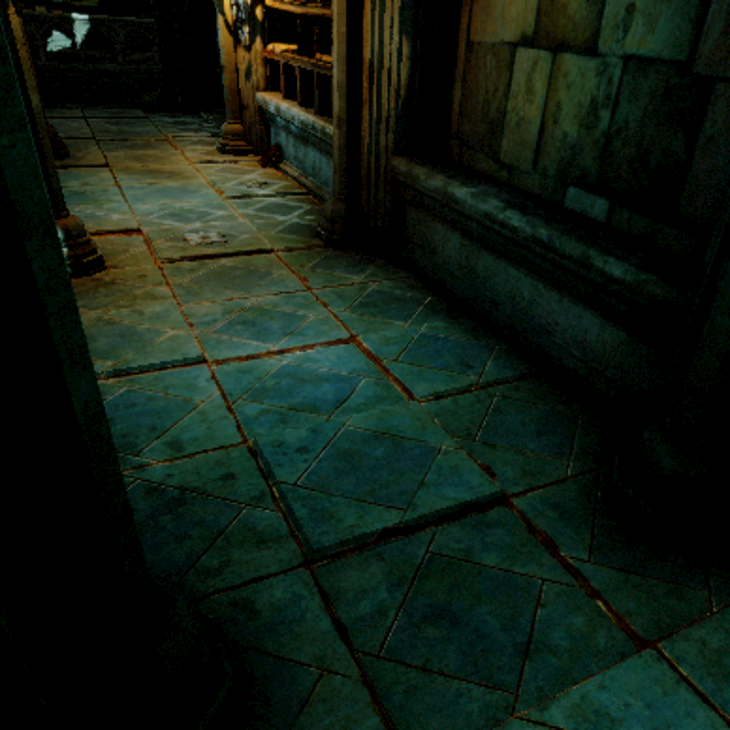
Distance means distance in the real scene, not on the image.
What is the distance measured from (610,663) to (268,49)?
8.27 m

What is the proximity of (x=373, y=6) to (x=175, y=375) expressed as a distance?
10.8ft

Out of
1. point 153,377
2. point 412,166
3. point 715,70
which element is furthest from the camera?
point 412,166

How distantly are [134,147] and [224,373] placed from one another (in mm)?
6896

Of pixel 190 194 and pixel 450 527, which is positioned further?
pixel 190 194

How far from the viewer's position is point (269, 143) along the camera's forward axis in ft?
29.5

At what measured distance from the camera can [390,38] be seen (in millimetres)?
5027

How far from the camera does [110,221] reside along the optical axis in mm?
6155

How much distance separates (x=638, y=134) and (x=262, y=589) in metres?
3.23

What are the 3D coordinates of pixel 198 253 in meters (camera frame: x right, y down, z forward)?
(-1.42, -0.93, 5.47)

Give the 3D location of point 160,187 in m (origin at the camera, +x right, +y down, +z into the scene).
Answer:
(-2.34, -2.00, 7.47)

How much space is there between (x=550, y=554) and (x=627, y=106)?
268 cm

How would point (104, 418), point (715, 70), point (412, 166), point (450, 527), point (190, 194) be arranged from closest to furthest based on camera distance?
point (104, 418) → point (450, 527) → point (715, 70) → point (412, 166) → point (190, 194)

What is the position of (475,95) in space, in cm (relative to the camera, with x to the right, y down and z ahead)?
(89, -210, 496)

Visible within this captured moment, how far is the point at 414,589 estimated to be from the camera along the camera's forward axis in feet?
7.65

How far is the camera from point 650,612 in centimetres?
220

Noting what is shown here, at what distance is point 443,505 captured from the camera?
268cm

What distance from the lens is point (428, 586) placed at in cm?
235

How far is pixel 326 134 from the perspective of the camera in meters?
6.65

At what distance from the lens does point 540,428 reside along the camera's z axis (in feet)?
10.9

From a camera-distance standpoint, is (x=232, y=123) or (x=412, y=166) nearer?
(x=412, y=166)

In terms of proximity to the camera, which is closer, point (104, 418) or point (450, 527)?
point (104, 418)

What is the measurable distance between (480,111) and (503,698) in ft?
14.2
